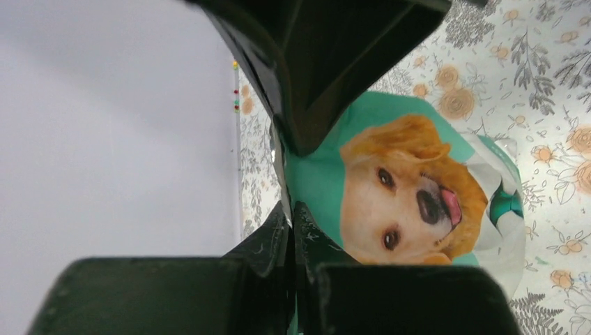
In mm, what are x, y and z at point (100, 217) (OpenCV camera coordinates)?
(-332, 79, 501)

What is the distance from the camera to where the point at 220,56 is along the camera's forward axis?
75.2 cm

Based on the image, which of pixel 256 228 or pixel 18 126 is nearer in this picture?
pixel 18 126

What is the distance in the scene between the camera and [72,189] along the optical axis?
476 mm

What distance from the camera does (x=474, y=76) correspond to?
1.300ft

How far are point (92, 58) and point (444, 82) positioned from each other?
58.6cm

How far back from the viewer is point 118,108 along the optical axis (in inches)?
21.59

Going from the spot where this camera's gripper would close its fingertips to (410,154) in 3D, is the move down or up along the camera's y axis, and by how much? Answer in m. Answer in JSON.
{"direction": "up", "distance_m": 0.029}

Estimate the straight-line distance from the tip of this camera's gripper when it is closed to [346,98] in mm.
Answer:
60

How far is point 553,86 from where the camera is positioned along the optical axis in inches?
13.46

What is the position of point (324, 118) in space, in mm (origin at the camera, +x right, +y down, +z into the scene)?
(11, -21, 120)

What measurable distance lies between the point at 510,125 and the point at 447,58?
12.6 cm

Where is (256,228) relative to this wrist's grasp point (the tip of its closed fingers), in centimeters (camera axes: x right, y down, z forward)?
(-8.8, 10.9, 51.3)

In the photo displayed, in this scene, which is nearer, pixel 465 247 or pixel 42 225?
pixel 465 247

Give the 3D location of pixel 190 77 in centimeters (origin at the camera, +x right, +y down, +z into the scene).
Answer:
(-24.1, -21.2, 67.6)

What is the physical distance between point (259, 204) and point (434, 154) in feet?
1.635

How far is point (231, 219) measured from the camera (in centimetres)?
70.5

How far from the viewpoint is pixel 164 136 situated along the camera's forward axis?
0.609 meters

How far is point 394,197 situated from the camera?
176 millimetres

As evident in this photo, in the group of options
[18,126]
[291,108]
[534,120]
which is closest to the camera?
[291,108]

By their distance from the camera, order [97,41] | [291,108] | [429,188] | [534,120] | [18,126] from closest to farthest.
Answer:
[291,108]
[429,188]
[534,120]
[18,126]
[97,41]

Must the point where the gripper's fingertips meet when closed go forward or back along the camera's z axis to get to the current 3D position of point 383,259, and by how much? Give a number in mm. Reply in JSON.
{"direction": "forward", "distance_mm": 20}

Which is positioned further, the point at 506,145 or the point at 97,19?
the point at 97,19

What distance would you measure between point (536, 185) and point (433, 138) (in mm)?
245

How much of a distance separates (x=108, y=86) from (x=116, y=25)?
12.7 cm

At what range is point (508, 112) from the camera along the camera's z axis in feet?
1.211

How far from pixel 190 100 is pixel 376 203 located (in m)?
0.599
